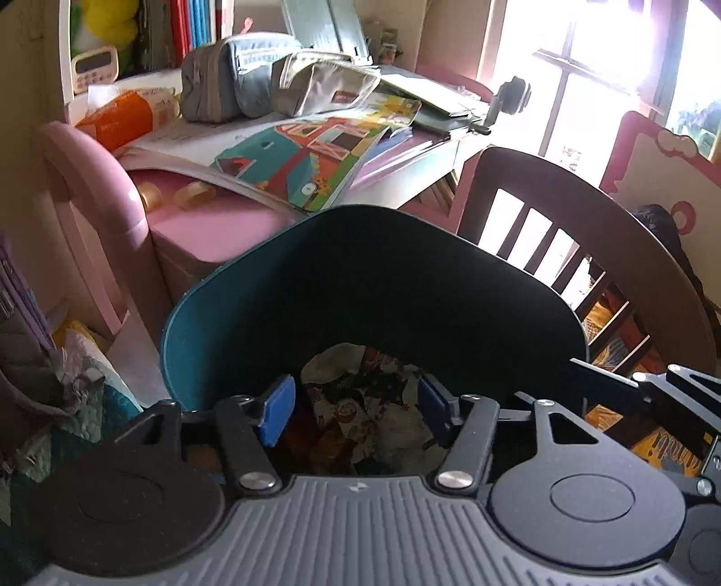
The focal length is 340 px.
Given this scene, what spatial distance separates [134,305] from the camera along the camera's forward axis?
25.1 cm

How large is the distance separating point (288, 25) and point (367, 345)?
700 mm

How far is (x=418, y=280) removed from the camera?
29.5 centimetres

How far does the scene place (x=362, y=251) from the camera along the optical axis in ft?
0.950

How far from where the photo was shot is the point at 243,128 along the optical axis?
30.4 cm

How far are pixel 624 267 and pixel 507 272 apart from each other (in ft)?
0.664

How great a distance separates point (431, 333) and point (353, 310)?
78 mm

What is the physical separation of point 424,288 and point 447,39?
1110 mm

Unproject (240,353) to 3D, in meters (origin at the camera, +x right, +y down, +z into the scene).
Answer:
(-0.084, 0.038, 0.229)

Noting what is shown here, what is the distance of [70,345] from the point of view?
1.626 ft

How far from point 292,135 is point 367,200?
113 mm

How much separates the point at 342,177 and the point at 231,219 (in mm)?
100

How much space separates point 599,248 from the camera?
1.093 feet

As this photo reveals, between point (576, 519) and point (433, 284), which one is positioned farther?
point (433, 284)

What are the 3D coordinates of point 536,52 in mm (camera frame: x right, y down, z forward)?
(1310, -1802, 1682)

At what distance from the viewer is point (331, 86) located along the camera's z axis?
348 millimetres

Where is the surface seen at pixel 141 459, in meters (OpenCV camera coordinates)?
(-0.049, 0.036, 0.058)

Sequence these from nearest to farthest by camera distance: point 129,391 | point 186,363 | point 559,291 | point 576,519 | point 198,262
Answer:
point 576,519
point 186,363
point 198,262
point 559,291
point 129,391

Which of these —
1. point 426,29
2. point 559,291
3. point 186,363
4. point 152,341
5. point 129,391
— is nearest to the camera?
point 186,363

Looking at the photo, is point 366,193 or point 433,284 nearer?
point 433,284

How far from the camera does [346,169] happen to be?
0.276m

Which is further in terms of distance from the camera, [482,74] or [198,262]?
[482,74]

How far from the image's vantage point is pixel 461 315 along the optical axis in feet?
0.948
